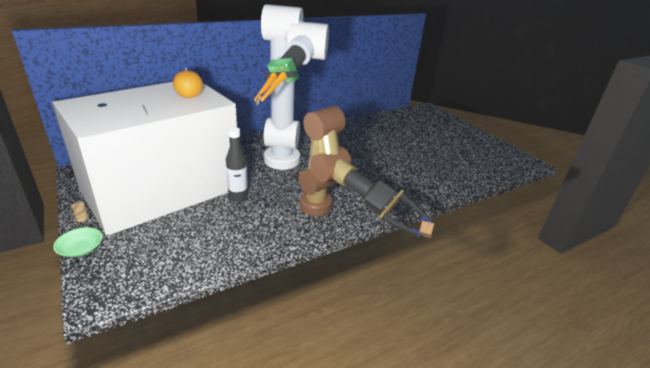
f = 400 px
Q1. how far the surface at 615,348 from the cube at 427,229
[A] 82 centimeters [B] 151 centimeters
A1. [B] 151 centimeters

Q2. Given the bottle at 236,169 and the cube at 427,229, return the one closer to the camera.
[A] the bottle [B] the cube
A2. [B] the cube

Q3. Order the cylinder at 80,211 and the surface at 234,22 by distance to the camera: which is closest?
[A] the cylinder at 80,211 [B] the surface at 234,22
A3. [A] the cylinder at 80,211

Q4. the depth at the bowl at 77,242?
[A] 11 centimeters [B] 49 centimeters [C] 104 centimeters [D] 23 centimeters
A4. [C] 104 centimeters

